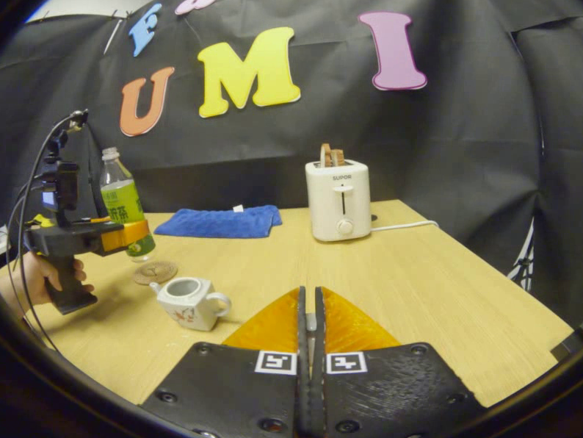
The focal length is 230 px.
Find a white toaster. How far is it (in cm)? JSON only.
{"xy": [339, 202], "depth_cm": 44.3}
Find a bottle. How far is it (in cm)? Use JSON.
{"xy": [124, 206], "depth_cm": 24.9}
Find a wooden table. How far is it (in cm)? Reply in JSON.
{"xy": [428, 297], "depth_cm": 24.5}
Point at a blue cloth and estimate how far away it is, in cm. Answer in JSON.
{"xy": [219, 222], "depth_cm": 59.0}
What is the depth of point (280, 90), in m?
0.640
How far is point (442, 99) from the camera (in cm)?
55.0
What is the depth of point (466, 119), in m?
0.538
